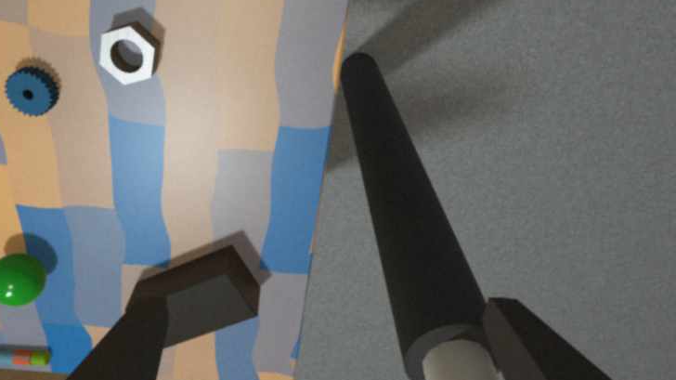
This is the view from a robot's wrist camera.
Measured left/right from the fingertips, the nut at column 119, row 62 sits 11 centimeters left.
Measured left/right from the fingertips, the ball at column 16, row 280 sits 21 centimeters left.
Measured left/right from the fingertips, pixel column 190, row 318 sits 8 centimeters left.
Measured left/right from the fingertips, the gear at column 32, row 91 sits 17 centimeters left.
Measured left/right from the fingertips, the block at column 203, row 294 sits 7 centimeters left.
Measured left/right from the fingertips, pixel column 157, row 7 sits 9 centimeters left.
